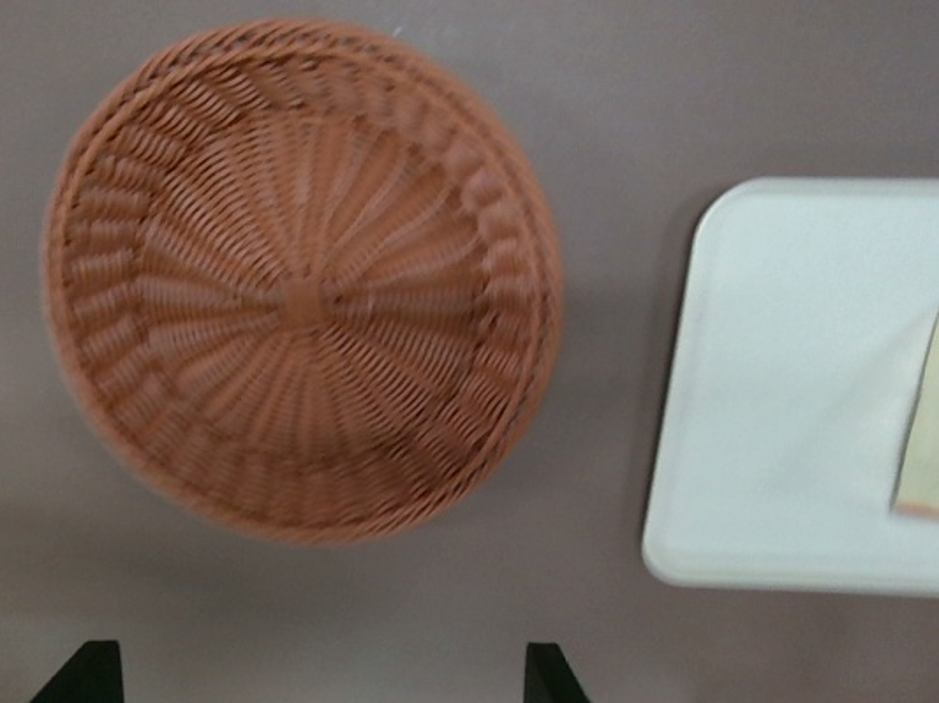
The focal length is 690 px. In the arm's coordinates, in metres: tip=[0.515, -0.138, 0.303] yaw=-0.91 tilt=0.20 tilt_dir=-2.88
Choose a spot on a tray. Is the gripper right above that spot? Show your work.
Tray: pixel (798, 390)
Where the gripper would land: (393, 359)
Gap right in the picture ≈ 0.258 m
Gap up in the picture ≈ -0.019 m
Picture right, in the arm's axes = (cos(yaw), sin(yaw)) = (cos(-0.91), sin(-0.91)) = (0.614, -0.790)
Picture up, in the arm's axes = (-sin(yaw), cos(yaw)) = (0.790, 0.614)
Move = gap right × picture right + gap up × picture up = 0.258 × (0.614, -0.790) + (-0.019) × (0.790, 0.614) = (0.143, -0.215) m
Target = tip + move = (0.515, -0.138) + (0.143, -0.215) = (0.658, -0.353) m
Distance to move = √(0.143² + (-0.215)²) = 0.258 m
Lined up (within 0.02 m)? 0.258 ≥ 0.02, so no
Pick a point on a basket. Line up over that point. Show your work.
Basket: pixel (302, 272)
Where the gripper would land: (393, 359)
Gap right in the picture ≈ -0.055 m
Gap up in the picture ≈ 0.054 m
Picture right, in the arm's axes = (cos(yaw), sin(yaw)) = (cos(-0.91), sin(-0.91)) = (0.614, -0.790)
Picture up, in the arm's axes = (-sin(yaw), cos(yaw)) = (0.790, 0.614)
Move = gap right × picture right + gap up × picture up = -0.055 × (0.614, -0.790) + 0.054 × (0.790, 0.614) = (0.009, 0.077) m
Target = tip + move = (0.515, -0.138) + (0.009, 0.077) = (0.524, -0.061) m
Distance to move = √(0.009² + 0.077²) = 0.078 m
Lined up already (within 0.02 m)? 0.078 ≥ 0.02, so no
